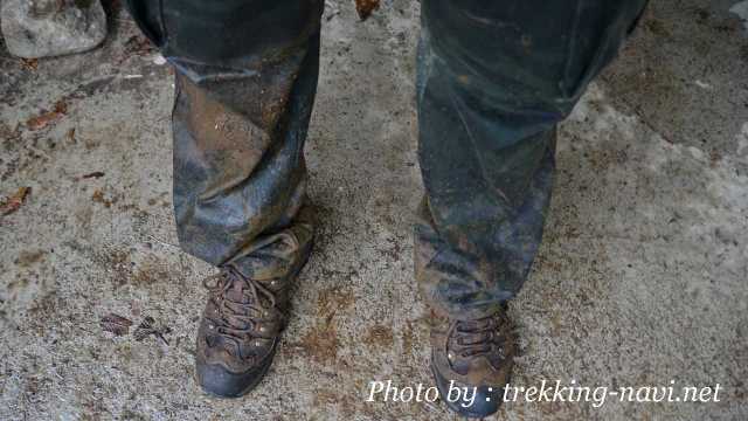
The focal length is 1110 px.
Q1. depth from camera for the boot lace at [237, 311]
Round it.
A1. approximately 1.4 meters

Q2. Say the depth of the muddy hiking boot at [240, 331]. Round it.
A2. approximately 1.4 meters

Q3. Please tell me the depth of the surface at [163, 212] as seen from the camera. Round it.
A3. approximately 1.6 meters

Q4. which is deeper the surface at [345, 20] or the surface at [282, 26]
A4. the surface at [345, 20]

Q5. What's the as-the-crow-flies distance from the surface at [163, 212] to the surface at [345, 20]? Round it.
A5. approximately 0.4 meters

